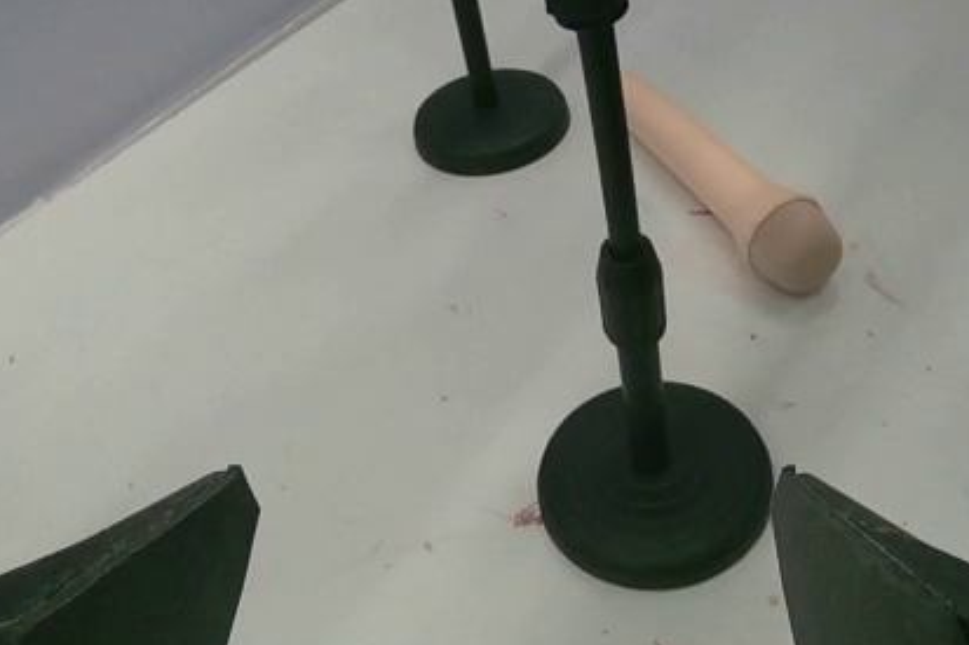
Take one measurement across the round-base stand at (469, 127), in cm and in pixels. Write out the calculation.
Real size ≈ 10.5 cm
Edge pixels: (417, 138), (566, 108)
Size in the image = √((566 − 417)² + (138 − 108)²) = 152 px
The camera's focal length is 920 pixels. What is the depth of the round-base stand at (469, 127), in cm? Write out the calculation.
Distance from the camera = focal length × real size / size in the image = 920 × 10.5 / 152 = 63.6 cm
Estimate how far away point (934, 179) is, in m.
0.553
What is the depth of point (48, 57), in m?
0.658
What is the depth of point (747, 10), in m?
0.709
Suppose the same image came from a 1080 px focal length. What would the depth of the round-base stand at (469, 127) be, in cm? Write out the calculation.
Distance from the camera = focal length × real size / size in the image = 1080 × 10.5 / 152 = 74.6 cm
